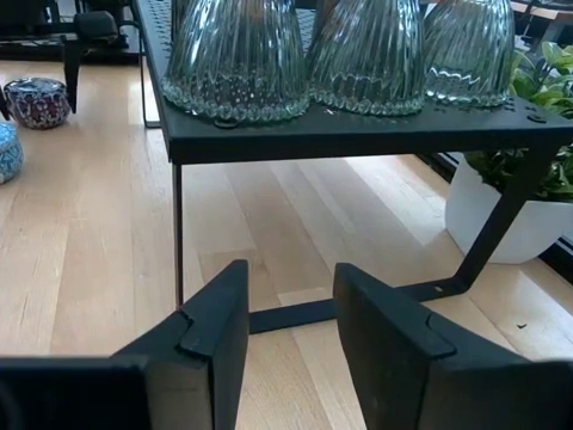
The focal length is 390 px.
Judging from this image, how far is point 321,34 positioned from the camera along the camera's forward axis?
0.18 m

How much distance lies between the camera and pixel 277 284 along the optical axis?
276mm

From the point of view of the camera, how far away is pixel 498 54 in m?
0.21

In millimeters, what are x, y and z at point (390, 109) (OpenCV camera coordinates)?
(49, -50, 188)

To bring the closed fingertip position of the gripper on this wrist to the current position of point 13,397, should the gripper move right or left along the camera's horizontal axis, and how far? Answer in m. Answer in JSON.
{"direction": "left", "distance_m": 0.027}

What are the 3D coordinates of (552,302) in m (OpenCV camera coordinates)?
(0.200, 0.066, 0.304)

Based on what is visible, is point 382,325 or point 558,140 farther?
point 558,140

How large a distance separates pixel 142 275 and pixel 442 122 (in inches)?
8.16

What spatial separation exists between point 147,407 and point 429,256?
0.32 metres

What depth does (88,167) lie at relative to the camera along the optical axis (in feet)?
1.18

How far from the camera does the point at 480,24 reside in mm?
199

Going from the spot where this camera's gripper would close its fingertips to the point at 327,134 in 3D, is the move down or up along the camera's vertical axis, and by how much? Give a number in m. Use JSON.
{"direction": "up", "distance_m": 0.052}

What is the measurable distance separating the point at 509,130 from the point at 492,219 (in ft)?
0.24

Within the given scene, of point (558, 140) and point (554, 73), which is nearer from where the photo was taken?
point (558, 140)

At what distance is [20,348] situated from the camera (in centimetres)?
20.4

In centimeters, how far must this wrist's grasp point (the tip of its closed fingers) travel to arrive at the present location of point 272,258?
18.9

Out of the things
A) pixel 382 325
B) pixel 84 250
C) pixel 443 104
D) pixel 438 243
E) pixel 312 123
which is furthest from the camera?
pixel 438 243

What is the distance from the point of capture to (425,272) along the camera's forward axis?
31.0cm

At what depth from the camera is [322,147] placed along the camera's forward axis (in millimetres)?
165

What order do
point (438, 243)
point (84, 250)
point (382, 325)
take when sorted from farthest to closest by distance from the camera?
point (438, 243) > point (84, 250) > point (382, 325)

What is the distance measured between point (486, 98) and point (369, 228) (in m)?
0.16

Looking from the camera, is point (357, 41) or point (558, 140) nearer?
point (357, 41)

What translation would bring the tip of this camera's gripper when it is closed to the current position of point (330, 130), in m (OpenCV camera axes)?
(0.015, -0.054, 0.056)

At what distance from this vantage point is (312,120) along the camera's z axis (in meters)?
0.17

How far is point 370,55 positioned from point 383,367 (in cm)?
14.8

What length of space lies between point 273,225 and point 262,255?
0.133 ft

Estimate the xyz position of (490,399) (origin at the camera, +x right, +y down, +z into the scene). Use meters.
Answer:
(0.024, 0.022, 0.047)
